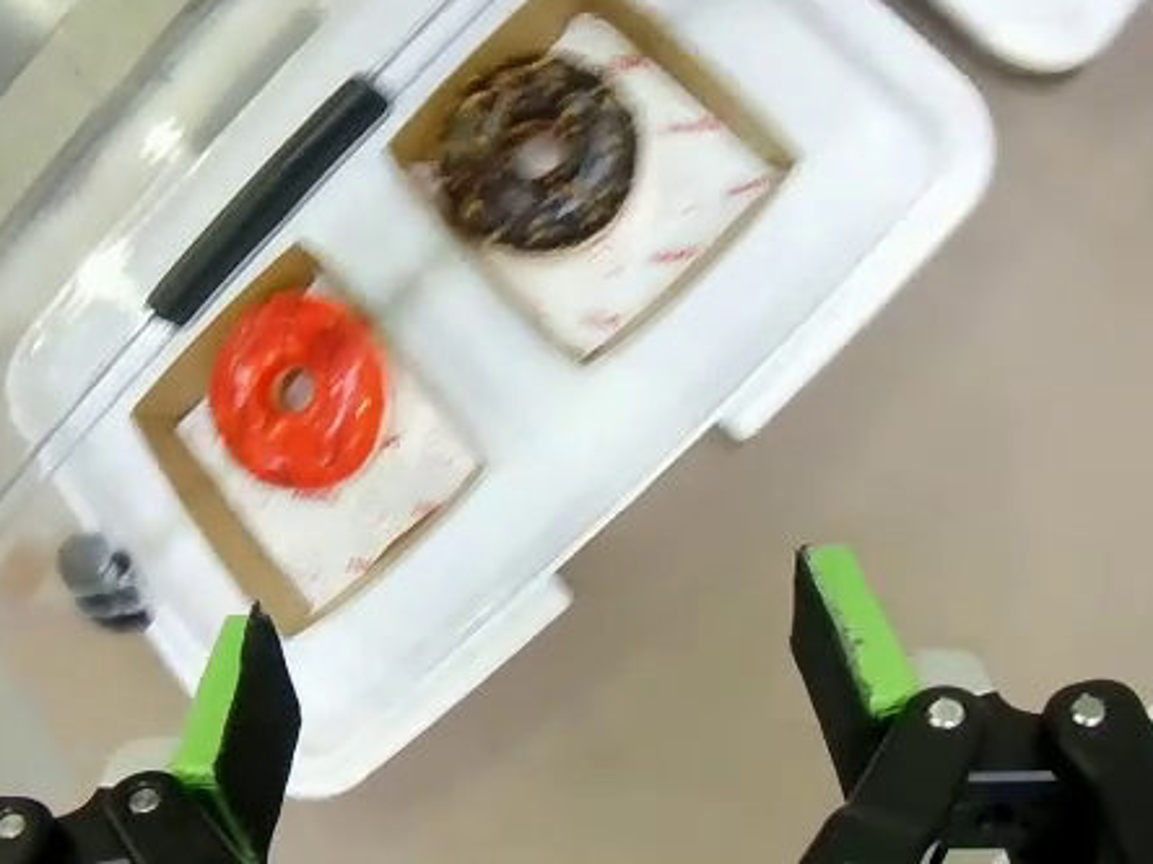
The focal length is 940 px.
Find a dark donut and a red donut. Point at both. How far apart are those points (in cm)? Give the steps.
Dark donut: pixel (557, 97), depth ≈ 40.9 cm
Red donut: pixel (297, 393), depth ≈ 43.5 cm
Gap across the image ≈ 17.8 cm
Depth gap = 43.5 − 40.9 = 2.6 cm
Straight-line distance = √(gap across the image² + depth gap²) = √(17.8² + 2.6²) = 18.0 cm
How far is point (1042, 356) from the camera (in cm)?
36.4
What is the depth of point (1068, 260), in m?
0.365
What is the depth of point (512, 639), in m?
0.393
